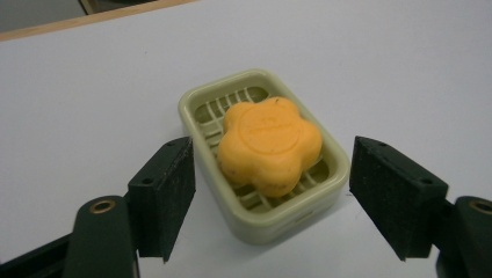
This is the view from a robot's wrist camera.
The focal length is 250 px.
(1) From the pale green slotted soap dish near (273, 222), is the orange flower-shaped soap near (269, 145) down or up in the frame?
Solution: Up
(2) Would the orange flower-shaped soap near (269, 145) turn out narrow enough for fingers spreading to 90 millimetres? Write 1 for yes and 0 for no.
Solution: 1
